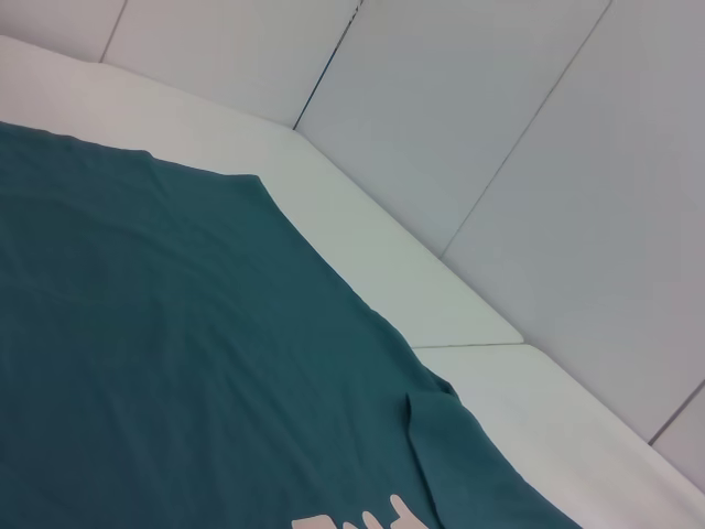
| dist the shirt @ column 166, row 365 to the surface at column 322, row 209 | 51.2 cm |
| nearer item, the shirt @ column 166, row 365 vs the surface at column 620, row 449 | The shirt @ column 166, row 365 |
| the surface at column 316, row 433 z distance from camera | 47.1 cm |
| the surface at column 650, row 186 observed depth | 85.4 cm |
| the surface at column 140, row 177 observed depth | 67.0 cm |
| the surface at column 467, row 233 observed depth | 101.3 cm |
